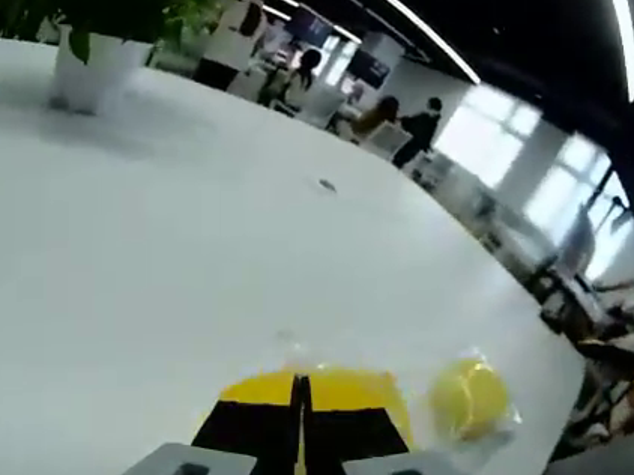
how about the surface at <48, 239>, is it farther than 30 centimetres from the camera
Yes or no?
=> no
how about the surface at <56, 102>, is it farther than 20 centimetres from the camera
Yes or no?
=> yes
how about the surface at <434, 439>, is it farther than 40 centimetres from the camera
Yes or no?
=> no
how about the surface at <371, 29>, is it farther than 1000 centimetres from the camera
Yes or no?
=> no
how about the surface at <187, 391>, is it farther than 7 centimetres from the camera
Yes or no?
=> yes
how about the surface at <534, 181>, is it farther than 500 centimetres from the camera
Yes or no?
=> no
